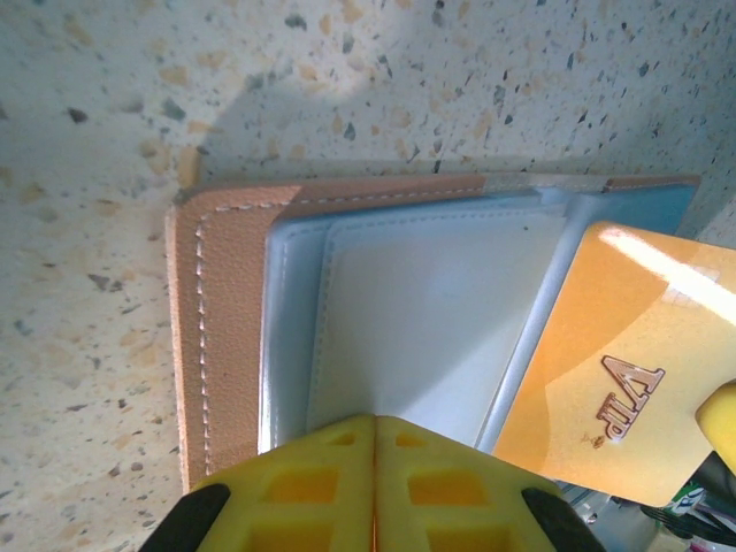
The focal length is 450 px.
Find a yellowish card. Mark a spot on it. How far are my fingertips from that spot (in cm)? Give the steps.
Where the fingertips would meet: at (374, 439), depth ≈ 9.3 cm
Yellowish card: at (637, 345), depth ≈ 11.2 cm
Ahead = object depth - fingertip depth = 11.2 - 9.3 = 1.9 cm
Right of the fingertips ≈ 6.7 cm
Down from the fingertips ≈ -1.7 cm
Straight-line distance = √(ahead² + right² + down²) = √(1.9² + 6.7² + (-1.7)²) = 7.2 cm
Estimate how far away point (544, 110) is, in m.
0.09
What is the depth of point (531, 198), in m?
0.09
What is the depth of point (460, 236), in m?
0.08
